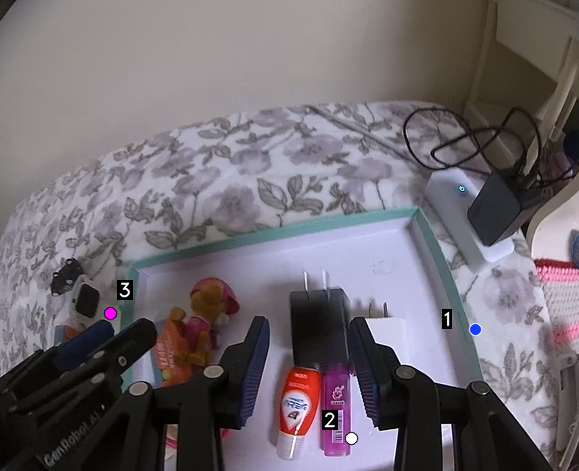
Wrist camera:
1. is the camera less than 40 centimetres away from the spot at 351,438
Yes.
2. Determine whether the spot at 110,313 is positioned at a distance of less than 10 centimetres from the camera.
No.
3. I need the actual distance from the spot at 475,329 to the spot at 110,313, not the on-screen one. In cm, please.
37.5 centimetres.
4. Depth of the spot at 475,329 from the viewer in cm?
17.2 centimetres.
